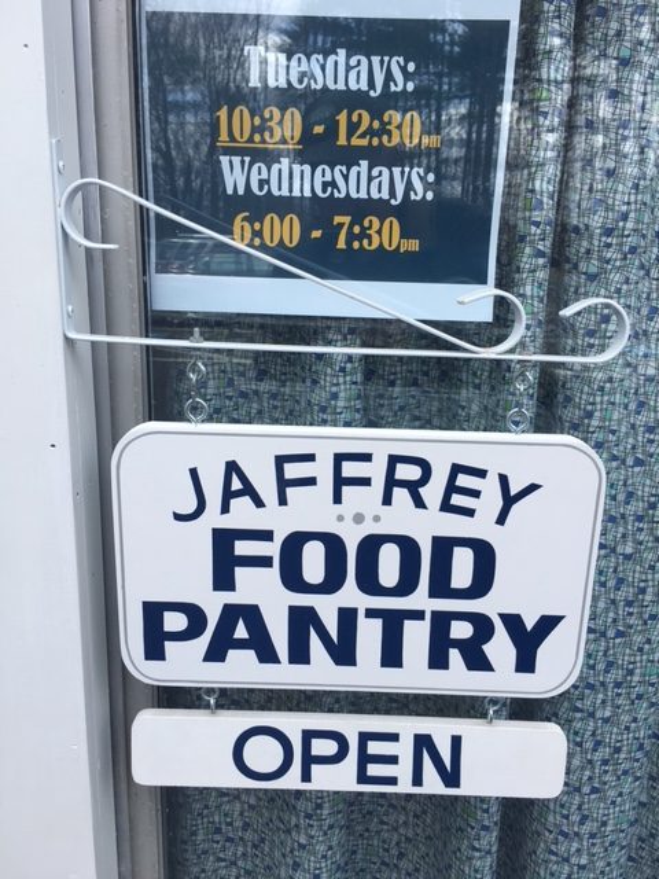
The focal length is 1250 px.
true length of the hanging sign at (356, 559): 11.8 in.
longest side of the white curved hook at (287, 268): 11.3 in.
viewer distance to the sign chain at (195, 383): 33.0 in.
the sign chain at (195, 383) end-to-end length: 2.5 in.
